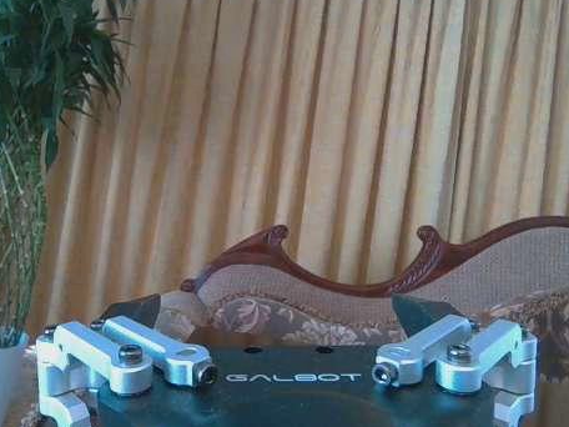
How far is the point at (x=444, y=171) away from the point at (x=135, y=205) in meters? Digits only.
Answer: 1.48
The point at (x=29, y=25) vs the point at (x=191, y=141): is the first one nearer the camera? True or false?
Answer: true
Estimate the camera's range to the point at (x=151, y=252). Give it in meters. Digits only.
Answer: 2.40
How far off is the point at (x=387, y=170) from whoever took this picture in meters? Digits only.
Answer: 2.35
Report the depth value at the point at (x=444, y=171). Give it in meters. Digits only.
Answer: 2.33
